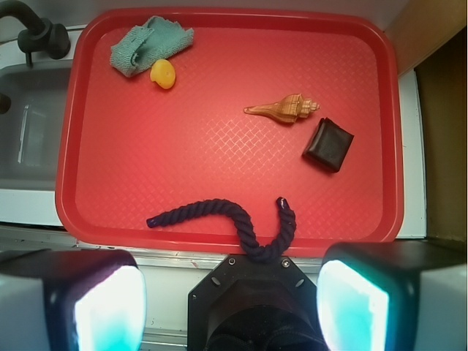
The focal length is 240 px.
width of the glossy yellow rubber duck seen at <163, 74>:
3 cm
camera-to-crumpled grey-green cloth seen at <150, 42> distance:
30 cm
dist the glossy yellow rubber duck seen at <163, 74> to the red plastic tray seen at <234, 22>:
12 cm
